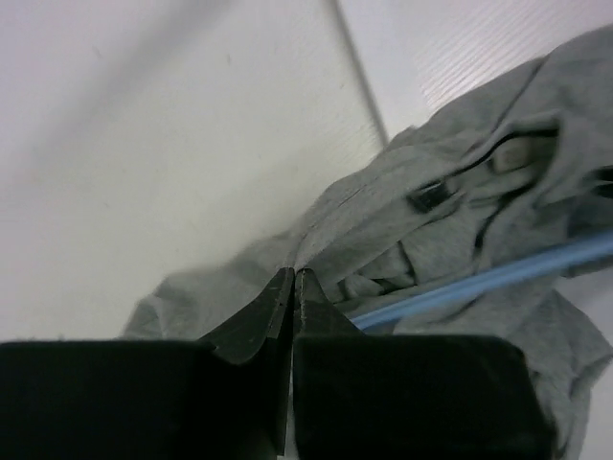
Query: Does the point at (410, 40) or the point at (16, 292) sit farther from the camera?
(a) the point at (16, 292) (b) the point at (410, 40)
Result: (a) the point at (16, 292)
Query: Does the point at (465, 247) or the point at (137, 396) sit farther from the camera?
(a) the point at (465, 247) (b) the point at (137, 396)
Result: (a) the point at (465, 247)
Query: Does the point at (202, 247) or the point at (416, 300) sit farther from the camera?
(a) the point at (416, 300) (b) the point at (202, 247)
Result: (b) the point at (202, 247)
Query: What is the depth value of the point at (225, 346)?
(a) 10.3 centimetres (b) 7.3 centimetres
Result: (b) 7.3 centimetres
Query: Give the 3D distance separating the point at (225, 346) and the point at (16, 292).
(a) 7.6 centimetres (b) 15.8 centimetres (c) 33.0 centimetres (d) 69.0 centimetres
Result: (c) 33.0 centimetres
